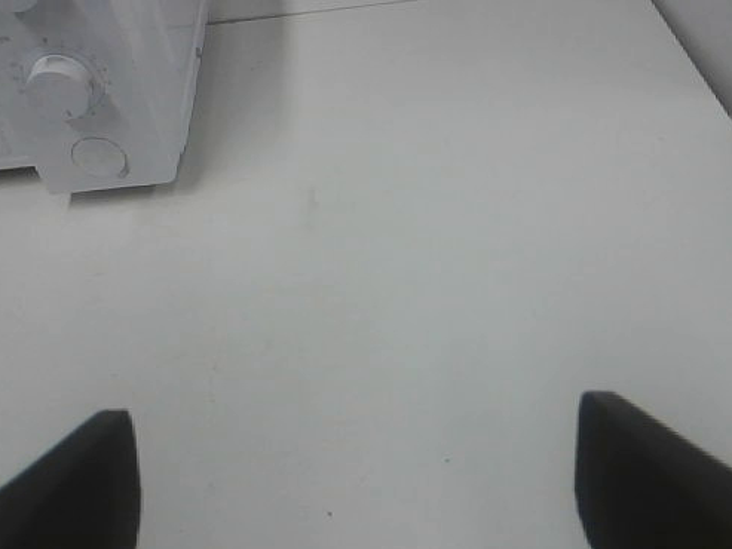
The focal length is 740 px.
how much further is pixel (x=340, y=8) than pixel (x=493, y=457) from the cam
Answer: 30.8 centimetres
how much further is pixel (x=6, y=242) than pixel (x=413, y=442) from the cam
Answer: 12.3 centimetres
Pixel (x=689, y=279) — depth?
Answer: 46.0 centimetres
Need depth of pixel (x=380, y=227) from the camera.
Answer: 50.7 centimetres
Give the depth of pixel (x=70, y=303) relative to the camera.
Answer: 48.3 centimetres
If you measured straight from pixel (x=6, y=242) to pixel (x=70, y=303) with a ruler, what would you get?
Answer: 8.6 centimetres
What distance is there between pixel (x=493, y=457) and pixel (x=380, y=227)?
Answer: 18.0 centimetres
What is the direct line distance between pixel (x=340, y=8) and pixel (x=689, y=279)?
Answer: 41.5 centimetres
